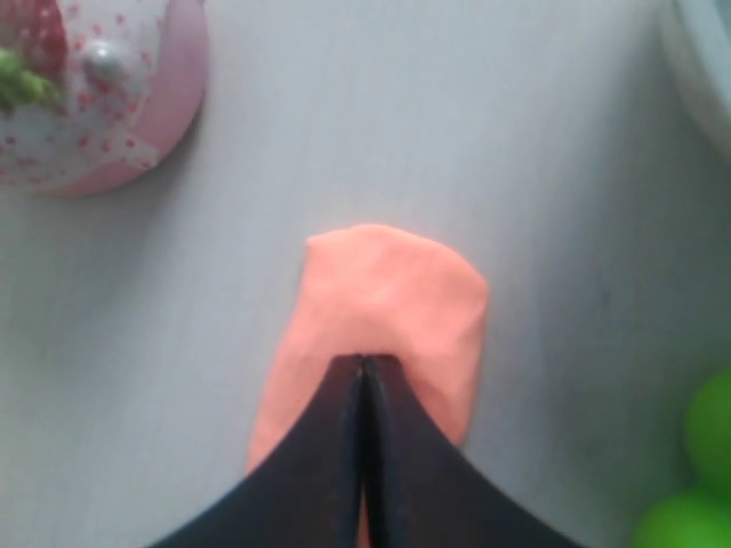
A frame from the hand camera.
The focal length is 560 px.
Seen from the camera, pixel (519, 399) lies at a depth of 5 in.
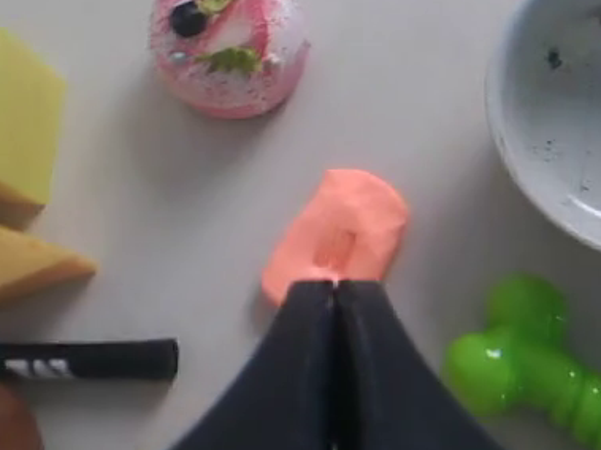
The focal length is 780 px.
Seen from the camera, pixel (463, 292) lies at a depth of 13 in.
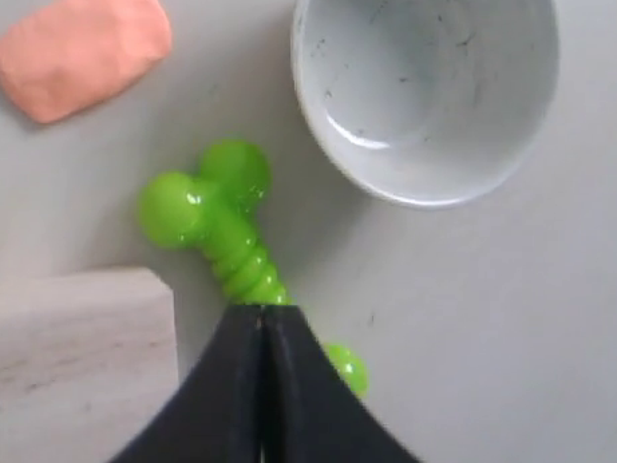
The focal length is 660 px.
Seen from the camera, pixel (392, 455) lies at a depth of 3 in.
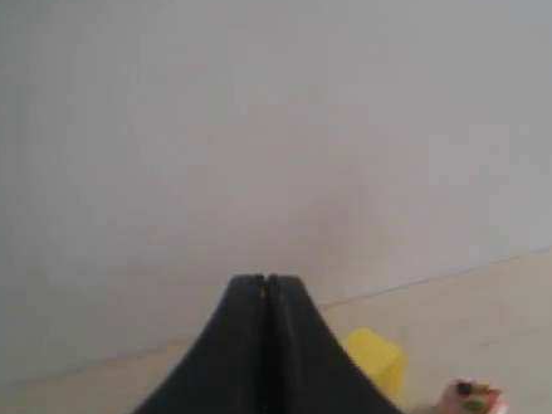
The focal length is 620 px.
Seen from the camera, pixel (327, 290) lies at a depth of 33 in.
